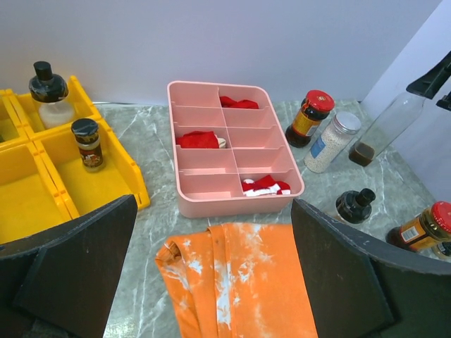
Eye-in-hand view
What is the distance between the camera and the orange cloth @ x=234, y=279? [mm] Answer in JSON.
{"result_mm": 435}

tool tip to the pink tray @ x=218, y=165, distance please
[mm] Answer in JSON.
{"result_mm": 436}

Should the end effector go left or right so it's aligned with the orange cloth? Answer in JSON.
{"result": "right"}

